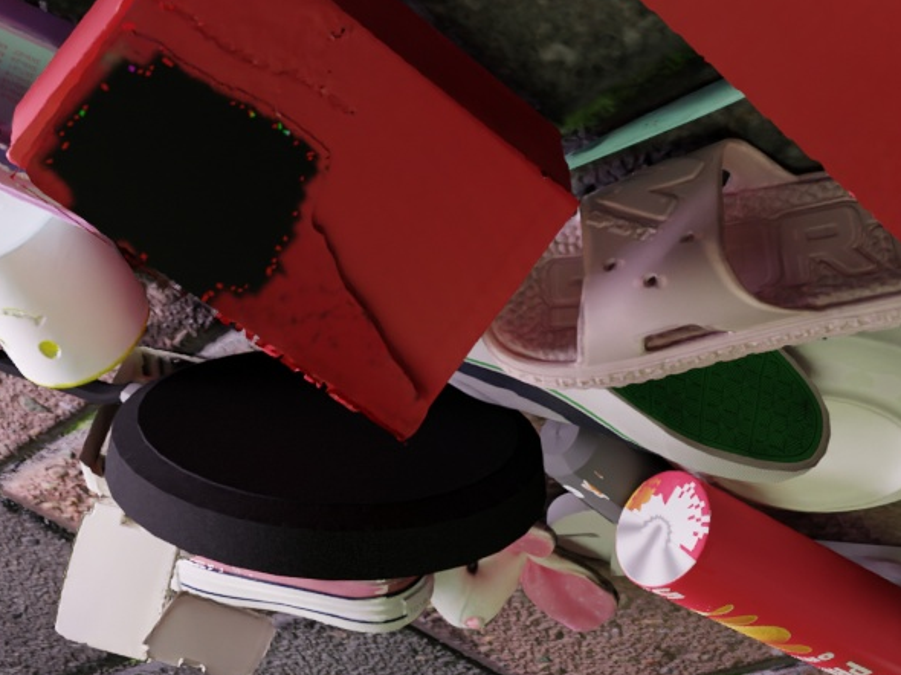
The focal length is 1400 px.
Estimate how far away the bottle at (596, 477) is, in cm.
82.2
